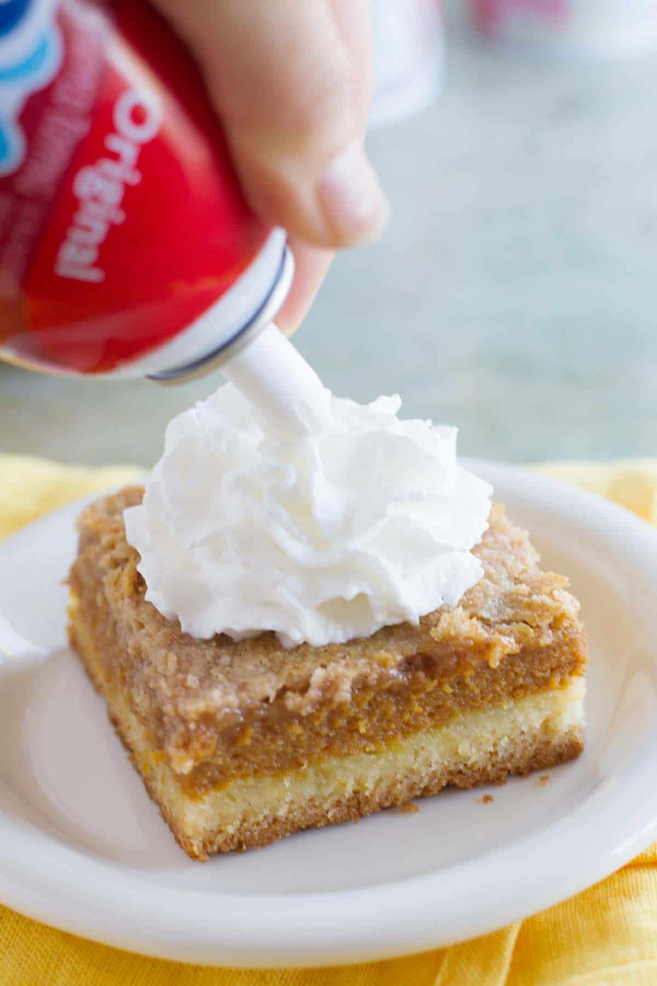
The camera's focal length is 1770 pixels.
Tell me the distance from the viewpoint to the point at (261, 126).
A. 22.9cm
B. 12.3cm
A.
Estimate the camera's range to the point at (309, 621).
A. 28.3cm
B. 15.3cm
A.
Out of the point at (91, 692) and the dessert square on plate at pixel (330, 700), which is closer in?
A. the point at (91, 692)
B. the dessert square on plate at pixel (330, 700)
B.
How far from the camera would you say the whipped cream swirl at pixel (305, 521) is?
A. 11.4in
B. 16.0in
A.
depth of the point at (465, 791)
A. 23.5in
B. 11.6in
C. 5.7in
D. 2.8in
B.
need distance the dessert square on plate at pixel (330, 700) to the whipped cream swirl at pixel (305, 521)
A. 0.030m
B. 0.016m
A.
